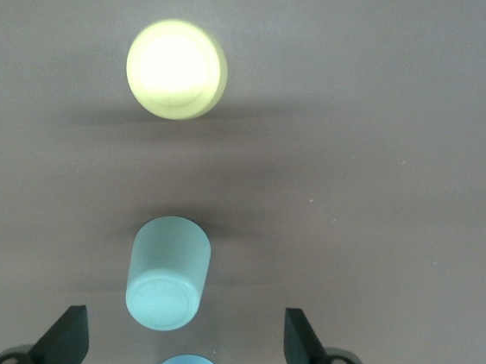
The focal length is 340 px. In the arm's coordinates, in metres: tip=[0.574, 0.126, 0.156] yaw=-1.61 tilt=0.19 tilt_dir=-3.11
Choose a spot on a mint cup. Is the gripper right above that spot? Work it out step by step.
Mint cup: pixel (172, 249)
Spot straight below the gripper: (196, 207)
Offset right in the image: about -0.019 m
Offset up in the image: about -0.018 m
Image right, in the arm's axes = (cos(yaw), sin(yaw)) = (cos(-1.61), sin(-1.61)) = (-0.039, -0.999)
Image up, in the arm's axes = (-sin(yaw), cos(yaw)) = (0.999, -0.039)
Move = offset right * image right + offset up * image up = -0.019 * (-0.039, -0.999) + (-0.018) * (0.999, -0.039) = (-0.017, 0.020) m
Goal = tip + move = (0.574, 0.126) + (-0.017, 0.020) = (0.557, 0.146) m
Length of the move = sqrt((-0.017)^2 + 0.020^2) = 0.026 m
Lined up (within 0.02 m)? 0.026 >= 0.02, so no
